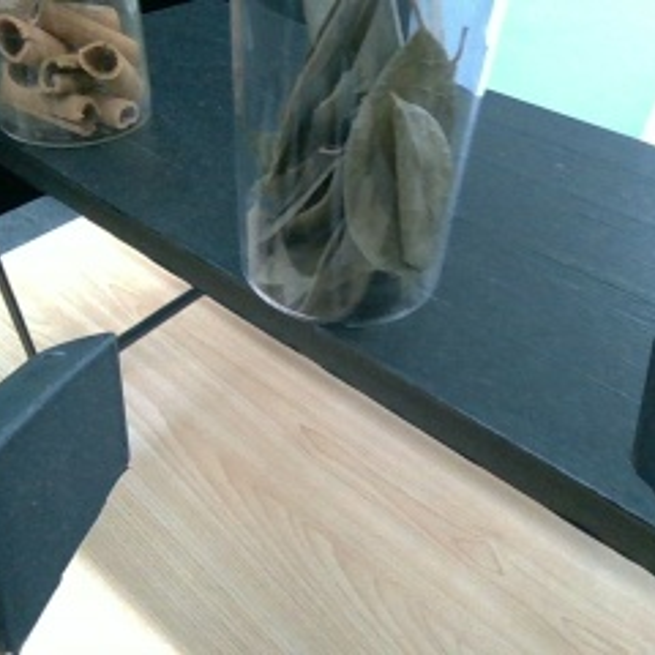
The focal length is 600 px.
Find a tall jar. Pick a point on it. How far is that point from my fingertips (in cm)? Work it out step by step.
Where the fingertips would meet: pixel (373, 361), depth ≈ 11.2 cm
Tall jar: pixel (361, 72), depth ≈ 12.8 cm
Forward = object depth - fingertip depth = 12.8 - 11.2 = 1.6 cm
Right of the fingertips ≈ -0.1 cm
Down from the fingertips ≈ -6.1 cm
Total distance = √(forward² + right² + down²) = √(1.6² + (-0.1)² + (-6.1)²) = 6.3 cm
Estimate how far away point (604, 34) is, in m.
1.43
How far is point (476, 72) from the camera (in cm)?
13.8
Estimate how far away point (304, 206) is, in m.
0.15
